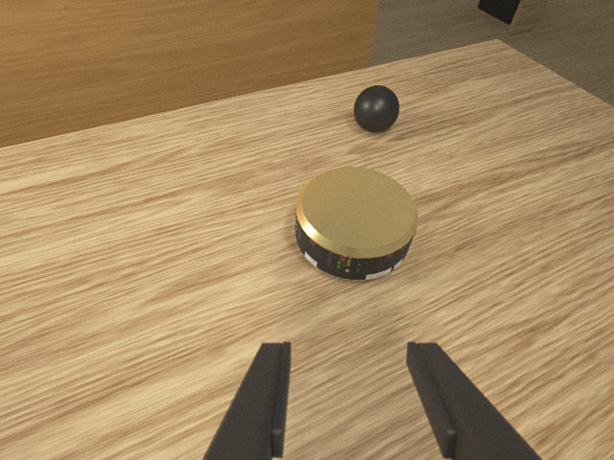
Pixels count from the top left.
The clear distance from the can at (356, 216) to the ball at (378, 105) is 76 millimetres.
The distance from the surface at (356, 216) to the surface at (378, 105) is 136 millimetres.
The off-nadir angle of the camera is 40 degrees.
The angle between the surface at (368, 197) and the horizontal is 0 degrees.
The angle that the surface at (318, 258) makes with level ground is 90 degrees.
